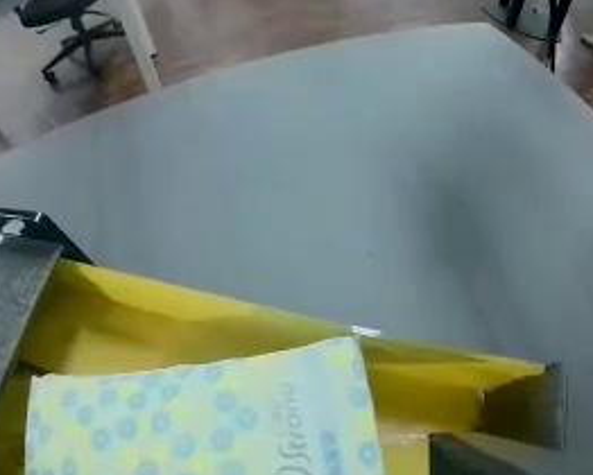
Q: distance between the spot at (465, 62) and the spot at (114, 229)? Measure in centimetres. Roughly 33.3 cm in a straight line.
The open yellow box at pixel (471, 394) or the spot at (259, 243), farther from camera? The more distant is the spot at (259, 243).
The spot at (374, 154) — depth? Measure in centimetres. Estimated at 23.2 cm.
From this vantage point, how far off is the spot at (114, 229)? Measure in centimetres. Roughly 19.6 cm from the viewpoint.
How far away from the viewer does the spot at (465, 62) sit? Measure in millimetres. 301 mm, roughly.
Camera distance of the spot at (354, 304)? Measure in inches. It's roughly 6.9 in from the lens.
